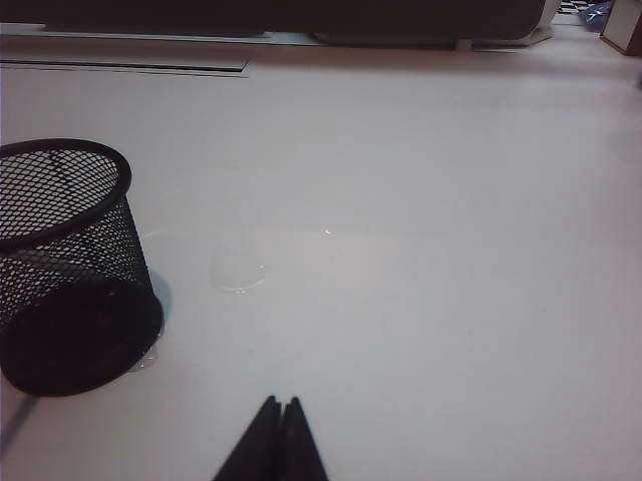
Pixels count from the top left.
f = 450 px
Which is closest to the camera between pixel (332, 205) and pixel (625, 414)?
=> pixel (625, 414)
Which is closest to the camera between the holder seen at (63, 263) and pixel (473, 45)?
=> the holder seen at (63, 263)
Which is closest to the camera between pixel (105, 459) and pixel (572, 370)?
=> pixel (105, 459)
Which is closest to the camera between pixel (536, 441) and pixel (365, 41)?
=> pixel (536, 441)
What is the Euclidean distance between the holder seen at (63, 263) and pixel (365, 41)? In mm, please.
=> 639 millimeters
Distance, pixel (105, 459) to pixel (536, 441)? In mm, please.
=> 198 millimeters
